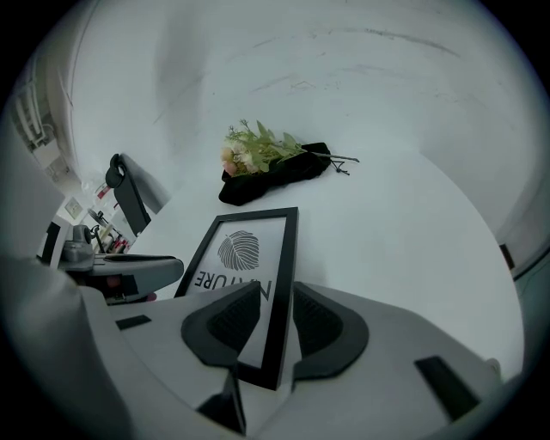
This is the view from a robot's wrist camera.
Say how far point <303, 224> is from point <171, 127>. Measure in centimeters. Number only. 57.6
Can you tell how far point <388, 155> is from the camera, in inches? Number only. 10.0
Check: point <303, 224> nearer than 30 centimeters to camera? yes
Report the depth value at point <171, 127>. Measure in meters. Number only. 0.342
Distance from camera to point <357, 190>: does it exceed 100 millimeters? yes
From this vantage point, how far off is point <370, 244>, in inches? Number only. 5.4
